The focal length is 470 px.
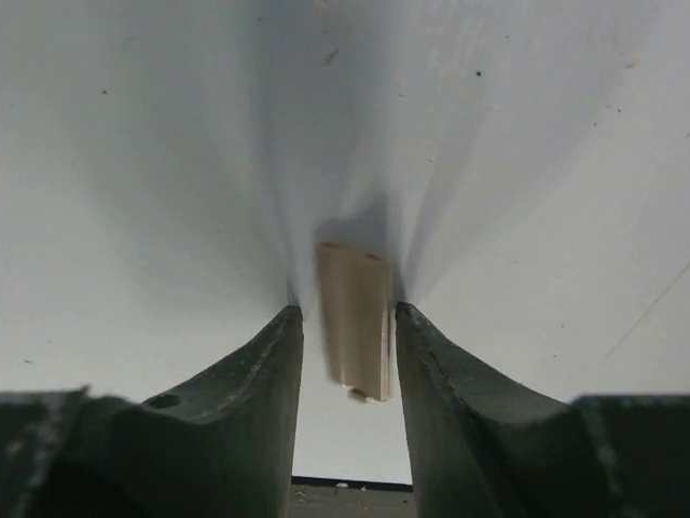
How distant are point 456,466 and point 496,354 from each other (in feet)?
0.354

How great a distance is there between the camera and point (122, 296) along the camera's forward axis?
0.471 ft

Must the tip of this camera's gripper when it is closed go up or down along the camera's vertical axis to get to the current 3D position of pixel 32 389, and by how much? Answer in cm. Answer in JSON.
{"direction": "down", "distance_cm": 2.9}

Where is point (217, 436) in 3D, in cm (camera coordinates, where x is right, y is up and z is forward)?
(-1.5, -2.1, 5.5)

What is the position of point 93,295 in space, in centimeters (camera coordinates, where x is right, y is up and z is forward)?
(-7.7, -1.1, 14.3)

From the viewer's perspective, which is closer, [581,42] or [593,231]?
[581,42]

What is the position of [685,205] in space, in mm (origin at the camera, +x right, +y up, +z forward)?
(99, 16, 133)

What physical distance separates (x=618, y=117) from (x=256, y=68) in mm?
91

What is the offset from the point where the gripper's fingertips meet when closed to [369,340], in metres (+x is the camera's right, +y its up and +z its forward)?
(0.007, -0.009, 0.005)

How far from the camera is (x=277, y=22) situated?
0.330 ft

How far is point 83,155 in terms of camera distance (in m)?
0.117

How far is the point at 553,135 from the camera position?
118 millimetres

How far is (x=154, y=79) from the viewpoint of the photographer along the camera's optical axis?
0.106 m

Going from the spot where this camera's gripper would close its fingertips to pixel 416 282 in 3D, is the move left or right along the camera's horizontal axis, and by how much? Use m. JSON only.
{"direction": "right", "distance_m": 0.021}

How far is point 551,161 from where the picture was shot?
123 mm

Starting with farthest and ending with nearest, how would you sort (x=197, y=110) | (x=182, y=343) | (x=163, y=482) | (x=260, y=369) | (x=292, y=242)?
(x=182, y=343) → (x=292, y=242) → (x=197, y=110) → (x=260, y=369) → (x=163, y=482)

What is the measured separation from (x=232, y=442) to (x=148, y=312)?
100 mm

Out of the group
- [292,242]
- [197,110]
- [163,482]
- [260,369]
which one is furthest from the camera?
[292,242]

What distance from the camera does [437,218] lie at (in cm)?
13.2

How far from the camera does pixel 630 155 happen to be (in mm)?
123

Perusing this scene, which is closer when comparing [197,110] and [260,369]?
[260,369]

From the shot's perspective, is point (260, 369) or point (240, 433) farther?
point (260, 369)

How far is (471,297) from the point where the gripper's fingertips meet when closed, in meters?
0.040

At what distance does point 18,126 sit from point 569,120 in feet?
0.445

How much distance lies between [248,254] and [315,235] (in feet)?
0.068

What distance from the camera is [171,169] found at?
0.120 metres
